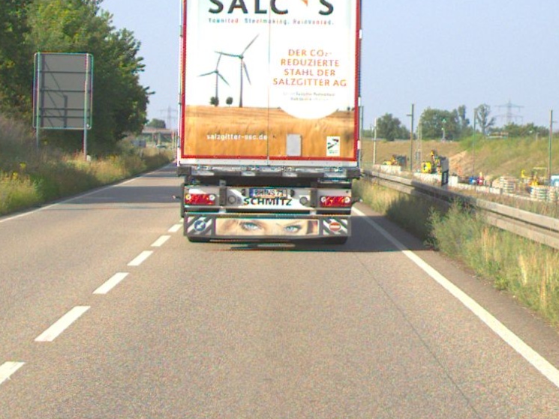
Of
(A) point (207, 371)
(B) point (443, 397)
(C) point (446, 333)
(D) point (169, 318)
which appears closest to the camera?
(B) point (443, 397)

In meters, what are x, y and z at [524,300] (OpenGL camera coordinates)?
(2.48, -0.91, -25.95)

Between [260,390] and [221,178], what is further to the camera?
[221,178]

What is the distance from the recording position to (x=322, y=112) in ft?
115

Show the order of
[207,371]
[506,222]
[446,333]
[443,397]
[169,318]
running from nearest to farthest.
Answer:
[443,397] < [207,371] < [446,333] < [169,318] < [506,222]

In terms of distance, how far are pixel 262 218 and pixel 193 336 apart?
68.8ft

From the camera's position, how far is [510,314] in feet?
77.9

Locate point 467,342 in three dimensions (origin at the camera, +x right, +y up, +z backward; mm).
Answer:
(1481, -1044, -20316)

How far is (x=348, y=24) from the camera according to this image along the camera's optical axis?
34882 mm

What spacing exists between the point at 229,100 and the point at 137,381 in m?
18.4

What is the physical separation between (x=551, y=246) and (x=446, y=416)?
14742 mm

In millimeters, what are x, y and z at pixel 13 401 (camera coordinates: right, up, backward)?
(-1589, -1139, -15374)

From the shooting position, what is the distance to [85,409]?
1501cm

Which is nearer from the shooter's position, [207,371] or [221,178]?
[207,371]

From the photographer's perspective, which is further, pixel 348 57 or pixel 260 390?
pixel 348 57

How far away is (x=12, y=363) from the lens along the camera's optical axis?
58.9 ft

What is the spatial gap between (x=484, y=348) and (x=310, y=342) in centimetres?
141

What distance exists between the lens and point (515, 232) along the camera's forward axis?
33965 mm

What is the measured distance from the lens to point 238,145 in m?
35.1

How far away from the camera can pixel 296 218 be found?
41.4 meters

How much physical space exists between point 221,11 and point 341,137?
236cm

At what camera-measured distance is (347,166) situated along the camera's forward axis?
1382 inches

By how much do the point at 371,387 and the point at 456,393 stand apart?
0.63m
